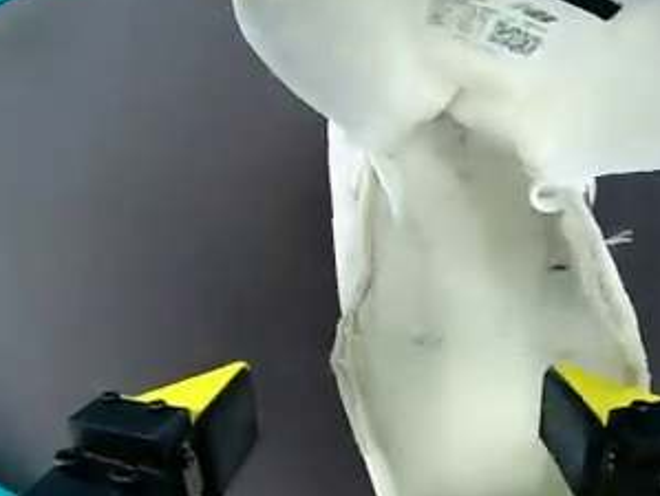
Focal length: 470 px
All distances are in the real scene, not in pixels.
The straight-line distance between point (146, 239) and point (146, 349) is 59 mm.
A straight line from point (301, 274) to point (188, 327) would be 67 mm long.
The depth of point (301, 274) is 218 mm.
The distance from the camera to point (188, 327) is 229 mm.
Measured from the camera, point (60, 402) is 247 mm away.
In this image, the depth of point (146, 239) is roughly 241 mm.
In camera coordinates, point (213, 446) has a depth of 90 mm.
